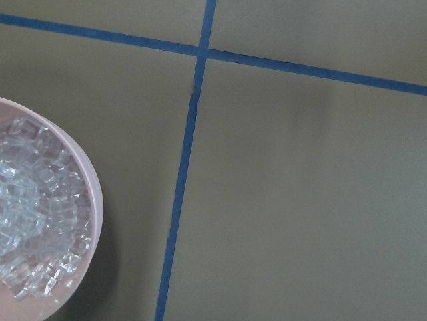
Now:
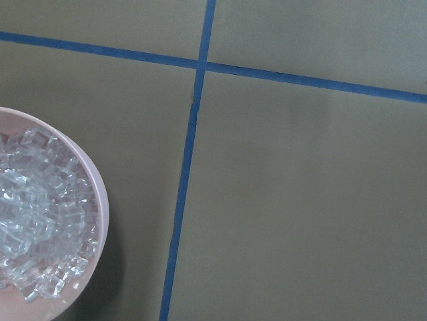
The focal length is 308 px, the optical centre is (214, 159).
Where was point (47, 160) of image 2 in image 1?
[36, 152]
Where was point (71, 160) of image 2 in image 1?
[62, 152]
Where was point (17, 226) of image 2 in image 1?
[6, 221]
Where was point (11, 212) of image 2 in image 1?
[0, 207]
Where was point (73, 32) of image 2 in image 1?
[65, 14]
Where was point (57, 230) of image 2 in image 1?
[48, 225]
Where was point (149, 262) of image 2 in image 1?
[145, 258]
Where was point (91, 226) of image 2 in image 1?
[84, 222]
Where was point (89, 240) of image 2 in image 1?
[82, 236]
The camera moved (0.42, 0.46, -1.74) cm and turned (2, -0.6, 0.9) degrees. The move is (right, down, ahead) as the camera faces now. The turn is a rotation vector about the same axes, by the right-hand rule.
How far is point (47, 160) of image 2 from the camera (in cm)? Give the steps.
In image 1: (36, 152)
Lens distortion: small
Corrected for the turn = (36, 152) rotated by (-2, 0.6, -0.9) degrees = (40, 166)
Disparity in x = 40 − 47 = -7 px, too small to triangulate
Depth by eye ≈ 30.2 cm
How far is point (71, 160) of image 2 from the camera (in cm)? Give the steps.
In image 1: (62, 152)
Lens distortion: small
Corrected for the turn = (62, 152) rotated by (-2, 0.6, -0.9) degrees = (66, 165)
Disparity in x = 66 − 71 = -5 px, too small to triangulate
Depth by eye ≈ 29.9 cm
